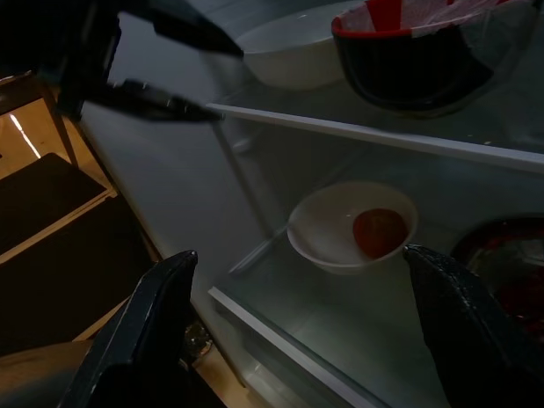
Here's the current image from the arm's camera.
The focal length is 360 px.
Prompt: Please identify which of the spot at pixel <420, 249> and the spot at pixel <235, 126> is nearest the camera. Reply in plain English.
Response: The spot at pixel <420, 249> is the nearer one.

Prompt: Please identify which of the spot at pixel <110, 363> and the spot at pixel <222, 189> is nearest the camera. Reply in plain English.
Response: The spot at pixel <110, 363> is the nearer one.

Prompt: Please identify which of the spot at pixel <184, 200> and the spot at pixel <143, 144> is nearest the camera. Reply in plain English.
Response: The spot at pixel <143, 144> is the nearer one.

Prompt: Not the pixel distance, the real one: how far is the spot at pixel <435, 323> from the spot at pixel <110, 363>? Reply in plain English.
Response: Approximately 74 millimetres.

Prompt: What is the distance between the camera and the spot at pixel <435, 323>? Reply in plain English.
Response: The camera is 89 millimetres from the spot at pixel <435, 323>.

